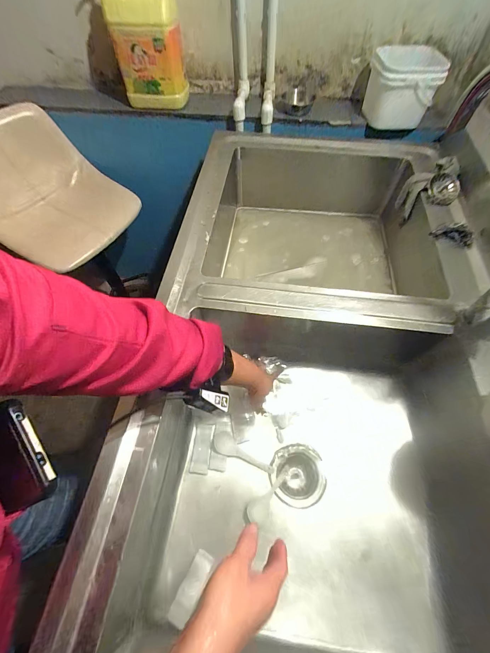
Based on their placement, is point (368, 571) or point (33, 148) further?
point (33, 148)

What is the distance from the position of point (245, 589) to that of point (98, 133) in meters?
1.33

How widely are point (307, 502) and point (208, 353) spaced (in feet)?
1.39

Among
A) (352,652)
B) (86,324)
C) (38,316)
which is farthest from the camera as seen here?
(352,652)

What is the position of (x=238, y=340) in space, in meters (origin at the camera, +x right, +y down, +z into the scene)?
(-0.015, 0.031, 0.628)

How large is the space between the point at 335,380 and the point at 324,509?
268 millimetres

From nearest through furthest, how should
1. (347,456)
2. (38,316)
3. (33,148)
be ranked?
1. (38,316)
2. (347,456)
3. (33,148)

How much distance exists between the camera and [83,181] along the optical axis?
3.285ft

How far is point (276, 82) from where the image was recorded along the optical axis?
957 mm

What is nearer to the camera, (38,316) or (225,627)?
(38,316)

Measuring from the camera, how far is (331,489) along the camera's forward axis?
23.12 inches

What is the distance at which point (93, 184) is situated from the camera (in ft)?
3.31

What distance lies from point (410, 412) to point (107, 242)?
111.1 centimetres

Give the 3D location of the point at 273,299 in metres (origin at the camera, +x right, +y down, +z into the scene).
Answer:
(0.056, -0.053, 0.551)

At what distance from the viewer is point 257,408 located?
0.56 m

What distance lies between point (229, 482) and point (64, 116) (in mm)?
1282

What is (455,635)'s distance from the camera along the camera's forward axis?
0.47 meters

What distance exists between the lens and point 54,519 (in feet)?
1.71

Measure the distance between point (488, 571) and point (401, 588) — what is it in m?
0.16

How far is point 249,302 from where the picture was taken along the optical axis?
0.55 m

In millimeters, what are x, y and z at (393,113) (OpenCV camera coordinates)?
(420, -602, 795)

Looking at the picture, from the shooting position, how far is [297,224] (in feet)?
3.13

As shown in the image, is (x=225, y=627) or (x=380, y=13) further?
(x=380, y=13)
